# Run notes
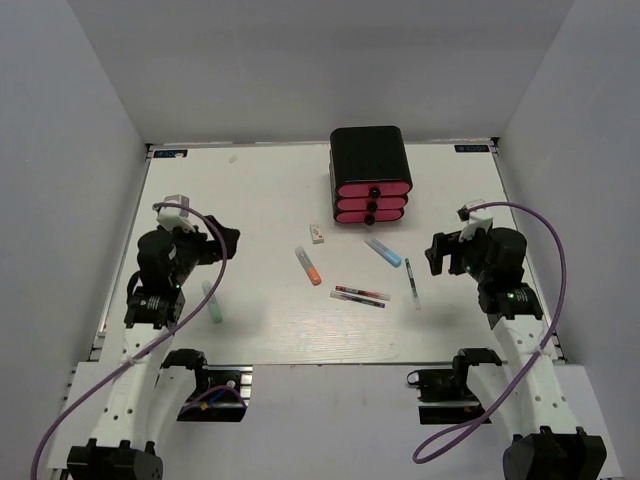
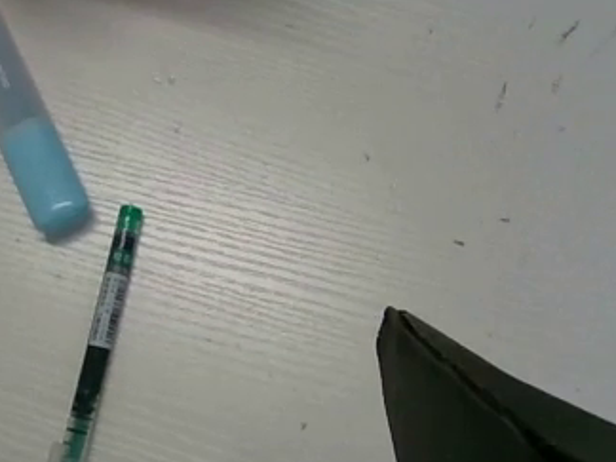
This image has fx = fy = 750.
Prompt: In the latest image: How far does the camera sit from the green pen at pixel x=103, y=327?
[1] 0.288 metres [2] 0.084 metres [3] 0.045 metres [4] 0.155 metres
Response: 1

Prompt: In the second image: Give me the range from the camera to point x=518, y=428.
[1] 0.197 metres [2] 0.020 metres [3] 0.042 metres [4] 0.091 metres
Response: 4

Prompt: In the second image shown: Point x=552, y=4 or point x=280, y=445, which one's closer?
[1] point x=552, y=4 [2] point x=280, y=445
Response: 2

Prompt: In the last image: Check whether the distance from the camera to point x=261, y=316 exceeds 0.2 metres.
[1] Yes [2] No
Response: 1

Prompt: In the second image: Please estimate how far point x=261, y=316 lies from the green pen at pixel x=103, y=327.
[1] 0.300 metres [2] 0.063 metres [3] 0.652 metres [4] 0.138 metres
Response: 2

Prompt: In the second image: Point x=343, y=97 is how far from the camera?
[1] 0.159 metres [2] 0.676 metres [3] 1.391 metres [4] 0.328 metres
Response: 4

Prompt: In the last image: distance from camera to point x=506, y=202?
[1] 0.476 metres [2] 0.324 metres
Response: 2

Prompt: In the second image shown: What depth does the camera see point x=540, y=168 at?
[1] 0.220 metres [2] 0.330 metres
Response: 2

